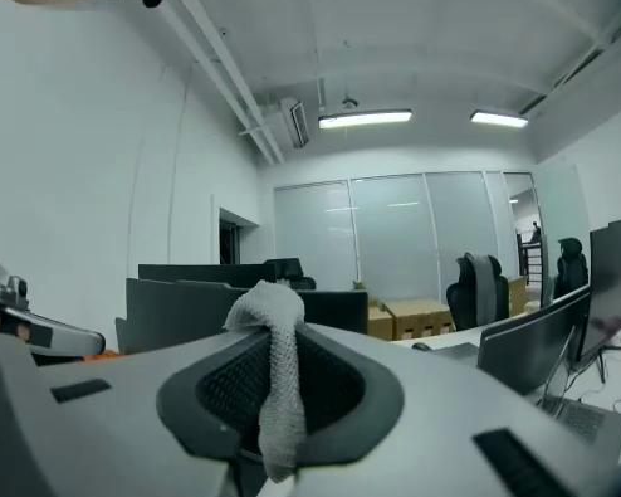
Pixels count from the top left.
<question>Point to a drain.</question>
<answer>No drain visible</answer>
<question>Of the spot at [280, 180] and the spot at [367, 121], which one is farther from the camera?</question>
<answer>The spot at [280, 180]</answer>
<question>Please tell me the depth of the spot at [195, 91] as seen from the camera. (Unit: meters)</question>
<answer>1.27 m</answer>
